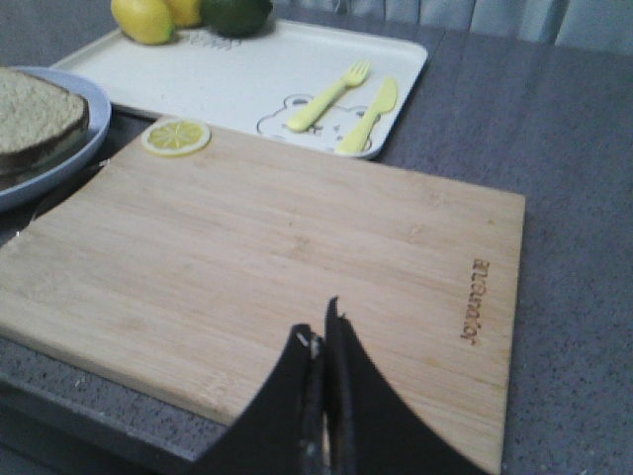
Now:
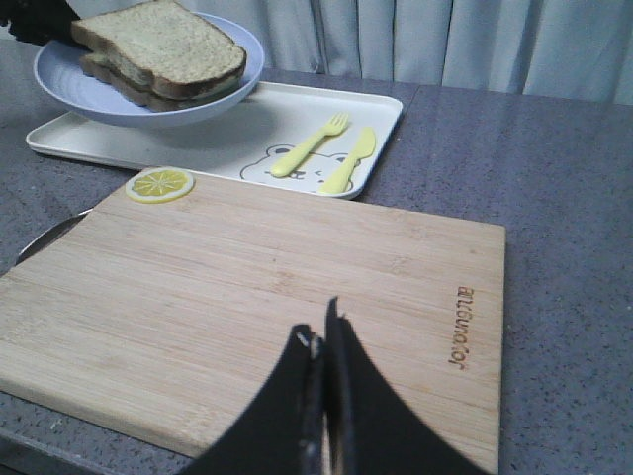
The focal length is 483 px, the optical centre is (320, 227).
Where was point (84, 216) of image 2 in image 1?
[100, 168]
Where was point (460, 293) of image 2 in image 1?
[475, 266]
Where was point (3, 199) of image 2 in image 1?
hidden
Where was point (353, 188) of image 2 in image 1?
[372, 147]
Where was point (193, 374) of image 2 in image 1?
[211, 338]
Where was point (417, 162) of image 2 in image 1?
[439, 120]
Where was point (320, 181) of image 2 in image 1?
[339, 138]
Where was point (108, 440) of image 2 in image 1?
[130, 399]
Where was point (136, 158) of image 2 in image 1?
[152, 106]
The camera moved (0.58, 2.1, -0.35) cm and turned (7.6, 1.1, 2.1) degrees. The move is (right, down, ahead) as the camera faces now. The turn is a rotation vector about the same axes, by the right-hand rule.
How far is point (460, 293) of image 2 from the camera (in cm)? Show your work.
Same point in image 1: (475, 266)
Lens distortion: small
With the camera's turn undone = (475, 266) rotated by (-7.6, -1.1, -2.1) degrees = (470, 325)
Disparity in y = 325 − 293 = 32 px
Pixels from centre = 325 − 227 = 98 px
Depth = (focal length × move down − pixels from centre × move ahead) ÷ disparity = (483 × 2.1 − 98 × (-0.35)) ÷ 32 = (1014.3 − (-34.3)) ÷ 32 = 1048.6 ÷ 32 = 32.8 cm
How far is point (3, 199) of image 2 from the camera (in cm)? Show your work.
Same point in image 1: hidden, so can't triangulate
Estimated depth ≈ 45.2 cm
